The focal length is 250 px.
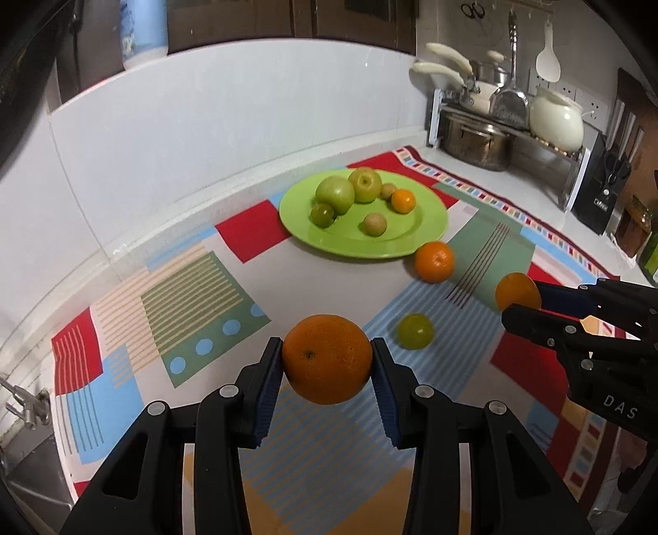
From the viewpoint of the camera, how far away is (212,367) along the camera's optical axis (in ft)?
0.605

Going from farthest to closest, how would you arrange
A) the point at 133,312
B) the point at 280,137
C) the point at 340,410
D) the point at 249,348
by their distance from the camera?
1. the point at 280,137
2. the point at 133,312
3. the point at 249,348
4. the point at 340,410

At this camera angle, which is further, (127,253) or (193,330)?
(127,253)

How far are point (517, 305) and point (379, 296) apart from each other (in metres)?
0.132

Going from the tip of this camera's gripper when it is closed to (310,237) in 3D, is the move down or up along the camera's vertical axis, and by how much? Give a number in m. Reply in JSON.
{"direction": "up", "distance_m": 0.079}

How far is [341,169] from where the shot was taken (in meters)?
0.384

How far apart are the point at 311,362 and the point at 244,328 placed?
0.437 ft

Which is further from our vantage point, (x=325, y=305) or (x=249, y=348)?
(x=325, y=305)

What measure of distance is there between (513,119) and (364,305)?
0.551 m

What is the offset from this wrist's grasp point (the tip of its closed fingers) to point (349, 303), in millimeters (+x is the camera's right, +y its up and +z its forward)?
(21, 13, 96)

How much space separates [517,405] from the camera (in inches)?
5.62

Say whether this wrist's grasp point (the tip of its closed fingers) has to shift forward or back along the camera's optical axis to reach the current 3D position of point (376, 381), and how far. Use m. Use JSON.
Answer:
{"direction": "back", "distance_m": 0.033}

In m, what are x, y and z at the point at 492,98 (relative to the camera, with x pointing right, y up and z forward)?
(0.372, 0.405, 0.362)

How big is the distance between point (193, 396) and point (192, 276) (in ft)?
0.462

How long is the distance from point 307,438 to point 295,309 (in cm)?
11.3

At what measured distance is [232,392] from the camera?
0.074 meters

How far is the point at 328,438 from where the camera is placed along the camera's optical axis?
0.481ft

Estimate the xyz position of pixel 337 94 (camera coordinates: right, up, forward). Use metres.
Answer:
(0.018, 0.303, 0.332)

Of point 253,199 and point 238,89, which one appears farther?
point 253,199

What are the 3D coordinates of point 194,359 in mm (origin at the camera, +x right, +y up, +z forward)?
(-114, -69, 189)

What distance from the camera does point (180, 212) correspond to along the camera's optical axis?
275mm

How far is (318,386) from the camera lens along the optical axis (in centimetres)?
9.4

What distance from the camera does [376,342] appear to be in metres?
0.111

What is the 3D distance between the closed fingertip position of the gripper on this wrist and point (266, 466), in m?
0.099

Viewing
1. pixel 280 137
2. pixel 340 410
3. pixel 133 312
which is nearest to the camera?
pixel 340 410

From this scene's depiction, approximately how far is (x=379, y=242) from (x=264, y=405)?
227 millimetres

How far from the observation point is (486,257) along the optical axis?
262 millimetres
